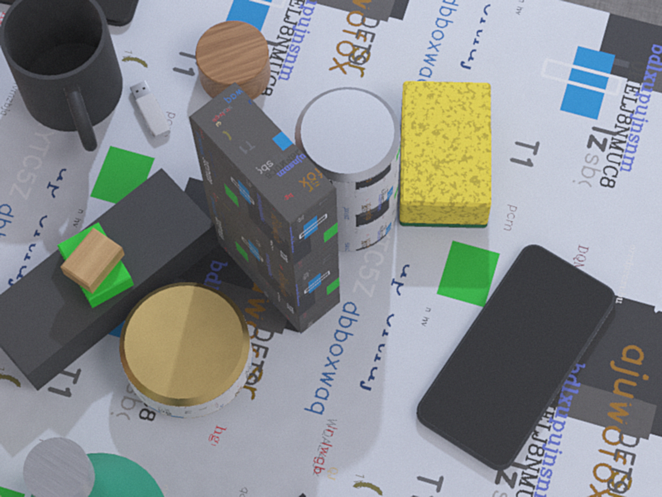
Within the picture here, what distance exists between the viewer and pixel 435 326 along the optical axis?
1.05 meters

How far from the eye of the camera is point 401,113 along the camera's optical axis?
1.09 meters

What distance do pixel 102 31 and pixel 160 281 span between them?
18.3 cm

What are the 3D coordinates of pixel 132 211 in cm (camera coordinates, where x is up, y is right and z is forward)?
(2.5, -13.3, 104.9)

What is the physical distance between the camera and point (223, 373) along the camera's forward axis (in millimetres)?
1005

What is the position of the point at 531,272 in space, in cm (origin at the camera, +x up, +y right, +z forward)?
(-1.6, 13.5, 105.7)

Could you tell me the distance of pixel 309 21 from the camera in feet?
3.75

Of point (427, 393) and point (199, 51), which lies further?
point (199, 51)

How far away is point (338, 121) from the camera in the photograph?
38.38 inches

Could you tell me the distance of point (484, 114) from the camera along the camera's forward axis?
1.07 meters

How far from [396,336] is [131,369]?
0.586 ft

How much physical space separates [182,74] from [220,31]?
47 mm

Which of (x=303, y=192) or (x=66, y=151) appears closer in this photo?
(x=303, y=192)

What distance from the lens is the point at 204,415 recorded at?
40.42 inches

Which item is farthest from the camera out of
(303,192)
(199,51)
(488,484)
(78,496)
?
(199,51)

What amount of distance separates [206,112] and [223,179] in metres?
0.05

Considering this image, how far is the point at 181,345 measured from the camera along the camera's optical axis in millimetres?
1013
